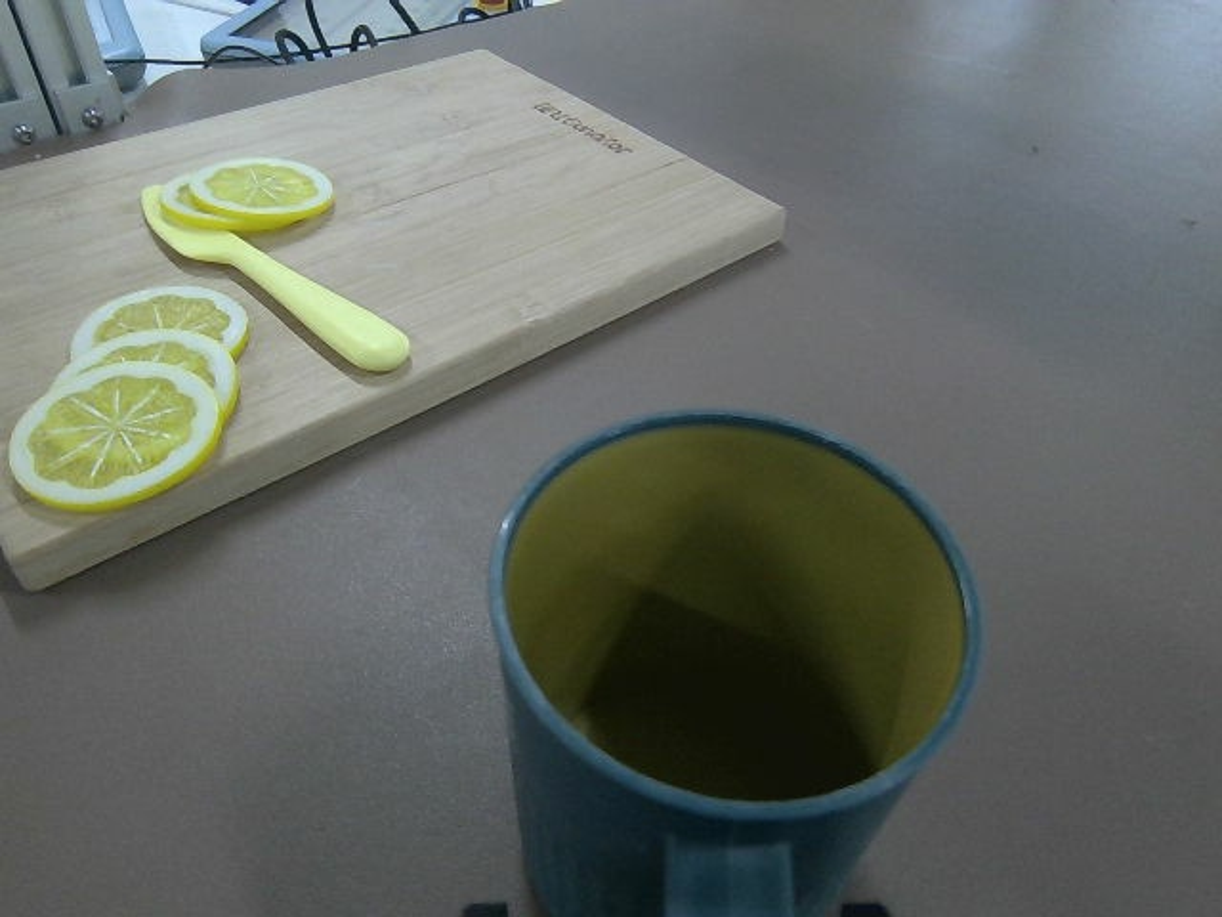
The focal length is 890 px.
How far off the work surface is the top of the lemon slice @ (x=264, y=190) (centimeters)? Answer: 3.0
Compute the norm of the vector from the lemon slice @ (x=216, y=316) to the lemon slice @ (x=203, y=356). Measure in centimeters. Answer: 3.0
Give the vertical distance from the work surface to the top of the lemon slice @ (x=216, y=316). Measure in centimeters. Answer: 2.2
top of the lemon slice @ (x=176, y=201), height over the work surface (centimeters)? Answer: 2.8
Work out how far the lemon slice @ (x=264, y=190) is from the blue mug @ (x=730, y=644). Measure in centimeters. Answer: 28.6
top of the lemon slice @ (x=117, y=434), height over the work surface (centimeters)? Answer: 2.8
